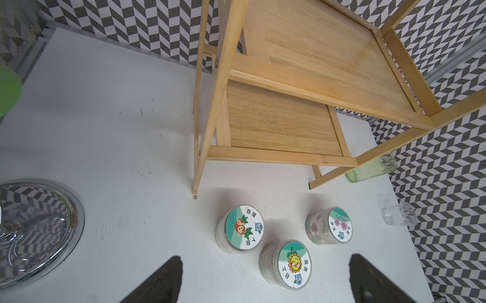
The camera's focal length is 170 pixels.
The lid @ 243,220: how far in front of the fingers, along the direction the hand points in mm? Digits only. 179
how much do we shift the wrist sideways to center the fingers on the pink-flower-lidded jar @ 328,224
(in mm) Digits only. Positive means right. 166
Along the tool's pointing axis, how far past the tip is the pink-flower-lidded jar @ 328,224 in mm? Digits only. 239
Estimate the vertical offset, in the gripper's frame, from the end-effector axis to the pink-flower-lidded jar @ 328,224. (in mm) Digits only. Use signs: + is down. 218
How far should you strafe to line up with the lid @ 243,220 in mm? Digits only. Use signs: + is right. -27
